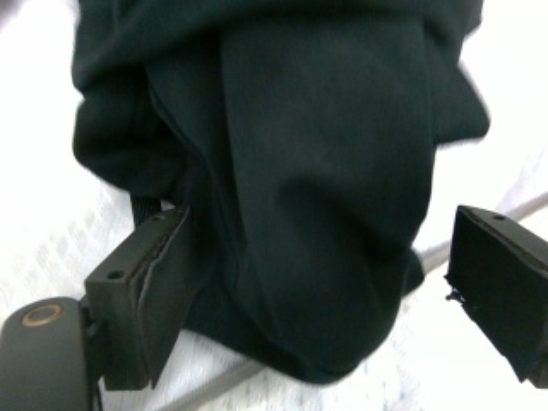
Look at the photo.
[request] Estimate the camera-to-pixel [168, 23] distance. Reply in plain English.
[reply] Roughly 74 mm.
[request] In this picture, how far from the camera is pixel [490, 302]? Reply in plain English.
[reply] Approximately 77 mm.
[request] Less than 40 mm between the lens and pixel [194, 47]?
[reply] No
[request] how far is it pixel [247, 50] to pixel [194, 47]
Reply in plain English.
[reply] My estimate is 14 mm.
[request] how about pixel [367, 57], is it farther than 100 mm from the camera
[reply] No
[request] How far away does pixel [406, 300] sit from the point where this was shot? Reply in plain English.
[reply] It's about 141 mm away.
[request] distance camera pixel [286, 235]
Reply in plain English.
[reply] 73 mm from the camera.
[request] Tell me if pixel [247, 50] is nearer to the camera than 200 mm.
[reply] Yes
